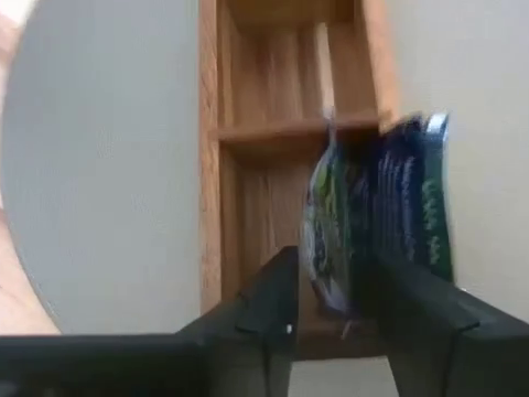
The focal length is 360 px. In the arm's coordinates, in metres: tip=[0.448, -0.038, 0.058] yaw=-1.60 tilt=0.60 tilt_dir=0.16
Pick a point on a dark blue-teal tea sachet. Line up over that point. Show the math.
Dark blue-teal tea sachet: at (402, 193)
Spot straight below the gripper: (338, 262)
Error right in the picture ≈ 0.020 m
Error up in the picture ≈ 0.021 m
Picture right, in the arm's axes = (cos(yaw), sin(yaw)) = (cos(-1.60), sin(-1.60)) = (-0.029, -1.000)
Picture up, in the arm's axes = (-sin(yaw), cos(yaw)) = (1.000, -0.029)
Move = error right × picture right + error up × picture up = 0.020 × (-0.029, -1.000) + 0.021 × (1.000, -0.029) = (0.020, -0.021) m
New position = tip + move = (0.448, -0.038) + (0.020, -0.021) = (0.468, -0.059) m
Distance to move = √(0.020² + (-0.021)²) = 0.029 m
Lined up already (within 0.02 m)? 0.029 ≥ 0.02, so no
